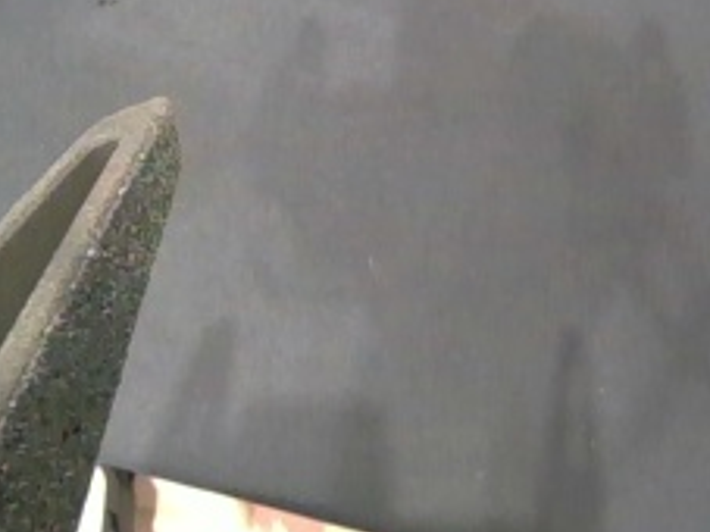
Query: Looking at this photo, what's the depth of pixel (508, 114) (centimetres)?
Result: 31.1 cm
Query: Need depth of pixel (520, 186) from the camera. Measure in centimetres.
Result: 31.0 cm
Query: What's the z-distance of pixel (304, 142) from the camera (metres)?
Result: 0.306 m
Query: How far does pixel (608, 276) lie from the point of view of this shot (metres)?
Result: 0.309 m
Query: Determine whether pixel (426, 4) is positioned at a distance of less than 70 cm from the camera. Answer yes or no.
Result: yes
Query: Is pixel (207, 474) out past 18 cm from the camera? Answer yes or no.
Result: yes
